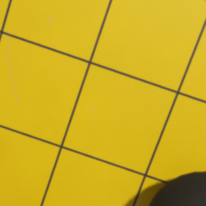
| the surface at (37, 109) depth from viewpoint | 124mm |
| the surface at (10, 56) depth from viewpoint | 120mm |
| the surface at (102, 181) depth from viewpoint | 129mm |
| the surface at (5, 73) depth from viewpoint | 122mm |
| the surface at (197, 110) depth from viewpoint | 124mm |
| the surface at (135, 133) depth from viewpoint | 126mm |
